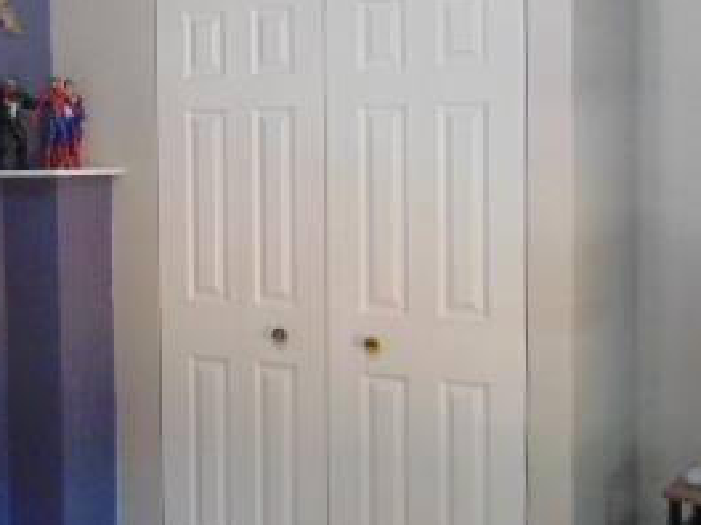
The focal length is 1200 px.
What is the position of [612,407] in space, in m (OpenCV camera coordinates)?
(0.72, 0.40, 3.59)

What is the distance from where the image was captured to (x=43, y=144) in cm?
369

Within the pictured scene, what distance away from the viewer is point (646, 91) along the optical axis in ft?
12.1

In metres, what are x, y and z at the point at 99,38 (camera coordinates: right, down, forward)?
(-0.80, -0.72, 3.76)

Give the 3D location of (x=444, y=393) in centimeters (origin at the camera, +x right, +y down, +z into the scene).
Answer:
(25, 36, 342)

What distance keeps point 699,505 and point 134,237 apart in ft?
5.90

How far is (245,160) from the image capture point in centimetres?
359

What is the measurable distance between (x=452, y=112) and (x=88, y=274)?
127 cm

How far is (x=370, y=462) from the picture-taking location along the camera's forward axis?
139 inches

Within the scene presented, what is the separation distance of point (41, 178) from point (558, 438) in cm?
168

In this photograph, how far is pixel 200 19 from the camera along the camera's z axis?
11.9ft

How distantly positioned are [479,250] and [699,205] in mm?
743

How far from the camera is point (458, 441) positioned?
3424 millimetres

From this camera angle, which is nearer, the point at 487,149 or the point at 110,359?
the point at 487,149

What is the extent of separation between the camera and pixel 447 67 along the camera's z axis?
10.9 ft

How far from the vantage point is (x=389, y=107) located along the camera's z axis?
11.1ft

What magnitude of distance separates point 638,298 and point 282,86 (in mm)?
1233

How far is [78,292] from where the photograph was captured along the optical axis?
146 inches

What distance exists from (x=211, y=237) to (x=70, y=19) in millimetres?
873
